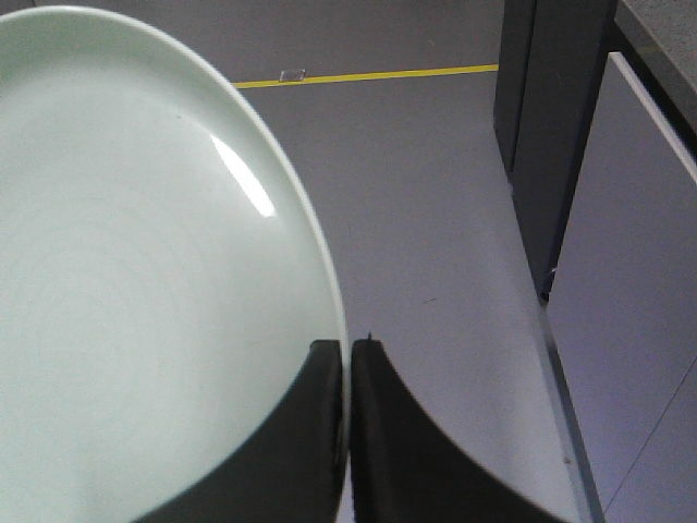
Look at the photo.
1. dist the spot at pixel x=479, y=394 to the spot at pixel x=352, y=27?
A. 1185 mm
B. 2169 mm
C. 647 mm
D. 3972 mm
B
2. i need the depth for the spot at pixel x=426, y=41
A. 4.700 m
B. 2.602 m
B
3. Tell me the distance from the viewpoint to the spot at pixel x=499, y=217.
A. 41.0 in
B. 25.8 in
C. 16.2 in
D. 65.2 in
D
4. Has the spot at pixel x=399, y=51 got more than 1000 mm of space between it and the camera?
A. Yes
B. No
A
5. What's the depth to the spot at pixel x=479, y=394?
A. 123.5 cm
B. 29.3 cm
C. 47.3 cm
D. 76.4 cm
A
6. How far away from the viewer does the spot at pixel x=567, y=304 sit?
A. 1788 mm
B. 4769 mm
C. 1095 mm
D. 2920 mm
C
